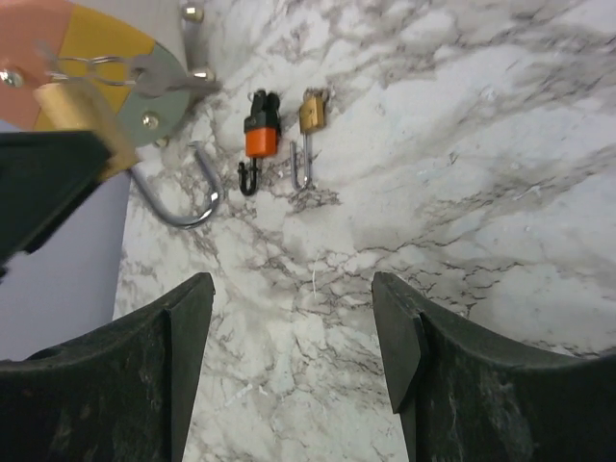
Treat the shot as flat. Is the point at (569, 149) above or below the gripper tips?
above
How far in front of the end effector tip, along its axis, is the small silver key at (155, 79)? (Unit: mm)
roughly 361 millimeters
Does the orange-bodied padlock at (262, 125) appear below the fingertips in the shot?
no
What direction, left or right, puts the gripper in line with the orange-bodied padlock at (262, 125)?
left
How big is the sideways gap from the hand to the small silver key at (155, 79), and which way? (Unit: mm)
left by 177 millimeters
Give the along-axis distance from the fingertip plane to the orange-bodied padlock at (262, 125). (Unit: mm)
roughly 248 millimeters
